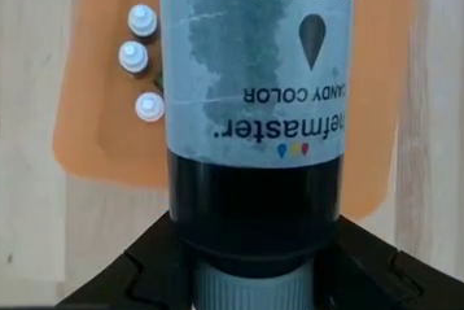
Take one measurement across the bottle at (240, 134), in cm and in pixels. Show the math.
True size: about 3.3 cm
Endpoints: (166, 134), (344, 134)
Apparent size = 344 - 166 = 178 px
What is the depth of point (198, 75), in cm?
7.2
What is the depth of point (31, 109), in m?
0.289
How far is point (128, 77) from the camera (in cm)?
29.2
